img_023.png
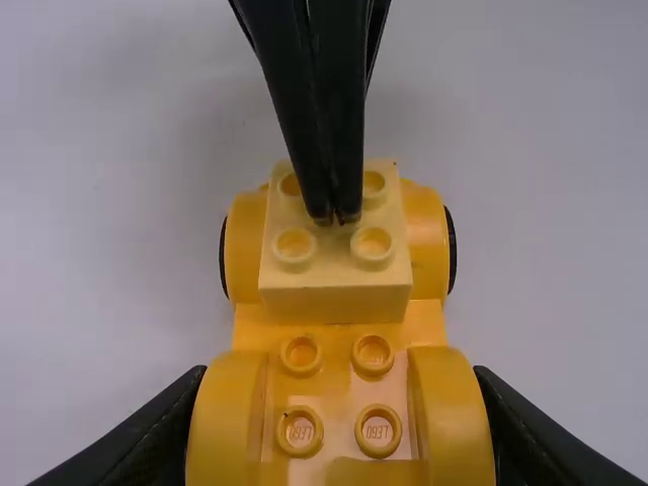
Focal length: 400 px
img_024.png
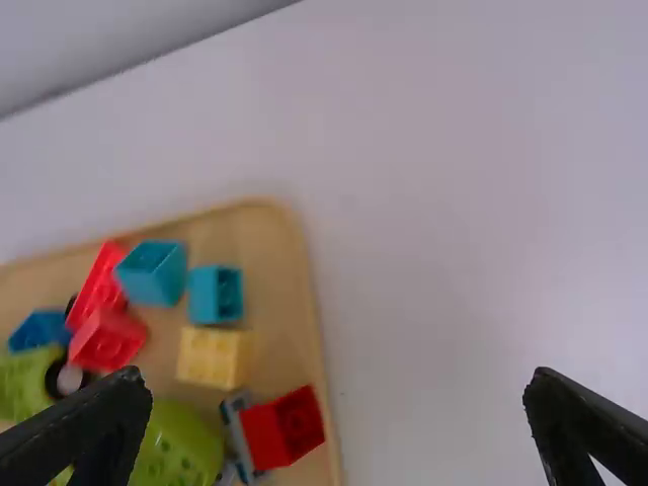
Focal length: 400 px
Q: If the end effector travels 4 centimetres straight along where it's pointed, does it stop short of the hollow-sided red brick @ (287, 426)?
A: yes
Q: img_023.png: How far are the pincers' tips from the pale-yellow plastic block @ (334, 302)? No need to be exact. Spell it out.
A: two centimetres
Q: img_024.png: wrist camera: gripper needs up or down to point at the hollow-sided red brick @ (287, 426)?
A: down
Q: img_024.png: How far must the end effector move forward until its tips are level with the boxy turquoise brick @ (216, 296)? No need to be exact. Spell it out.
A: twelve centimetres
